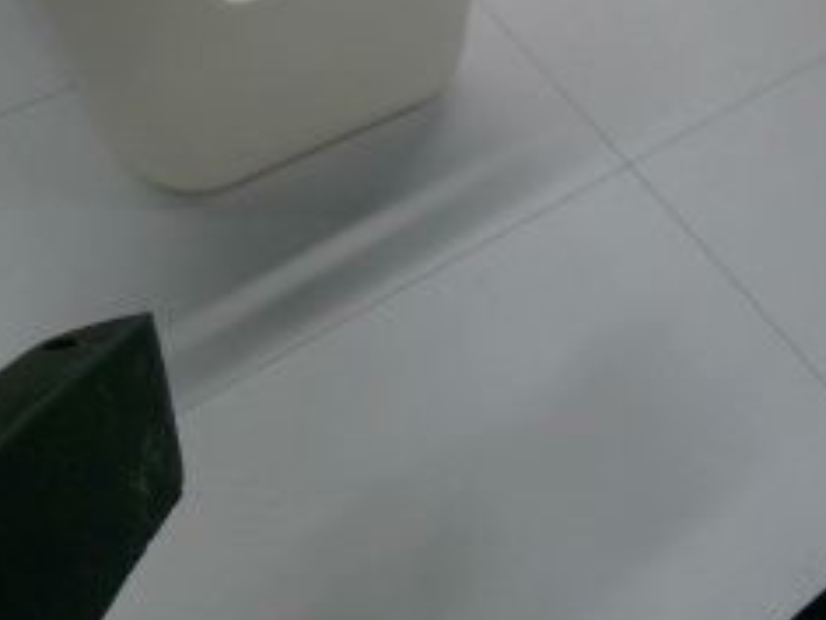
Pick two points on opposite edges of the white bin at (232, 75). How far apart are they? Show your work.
Actual size ≈ 8.2 cm
Opposite edges: (78, 87), (442, 87)
Apparent size = 442 − 78 = 364 px
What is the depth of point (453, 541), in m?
0.155
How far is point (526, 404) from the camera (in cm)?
16.8
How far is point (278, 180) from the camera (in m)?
0.185
